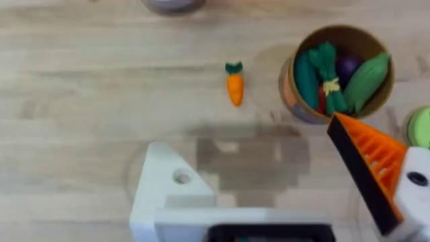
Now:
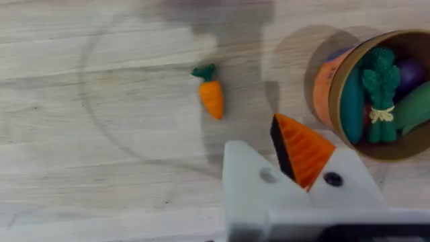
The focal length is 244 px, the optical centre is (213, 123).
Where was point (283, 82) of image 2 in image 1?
[261, 81]
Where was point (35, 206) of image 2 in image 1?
[49, 172]
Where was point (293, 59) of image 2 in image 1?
[269, 65]
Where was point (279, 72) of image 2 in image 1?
[258, 74]
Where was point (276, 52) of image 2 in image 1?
[255, 60]
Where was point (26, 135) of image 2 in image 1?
[60, 112]
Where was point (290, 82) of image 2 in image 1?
[267, 81]
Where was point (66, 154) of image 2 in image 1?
[86, 129]
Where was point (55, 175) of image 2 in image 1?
[73, 145]
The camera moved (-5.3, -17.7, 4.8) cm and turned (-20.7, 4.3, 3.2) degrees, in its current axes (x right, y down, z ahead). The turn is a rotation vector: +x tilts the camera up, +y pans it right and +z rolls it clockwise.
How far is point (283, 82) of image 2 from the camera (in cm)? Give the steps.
Match in image 1: (261, 81)
Lens distortion: small
Corrected for the turn = (261, 81) rotated by (20.7, -4.3, -3.2) degrees = (242, -22)
Shift in y = -22 - 82 = -104 px
Pixels from centre = -22 - 123 = -145 px
Depth = (focal length × move down - pixels from centre × move ahead) / shift = (244 × (-17.7) - (-145) × 4.8) / (-104) = (-4318.8 - (-696)) / (-104) = -3622.8 / (-104) = 34.8 cm
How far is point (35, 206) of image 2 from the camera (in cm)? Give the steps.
Match in image 1: (49, 172)
Lens distortion: small
Corrected for the turn = (49, 172) rotated by (20.7, -4.3, -3.2) degrees = (24, 93)
Shift in y = 93 - 206 = -113 px
Pixels from centre = 93 - 123 = -30 px
Depth = (focal length × move down - pixels from centre × move ahead) / shift = (244 × (-17.7) - (-30) × 4.8) / (-113) = (-4318.8 - (-144)) / (-113) = -4174.8 / (-113) = 36.9 cm
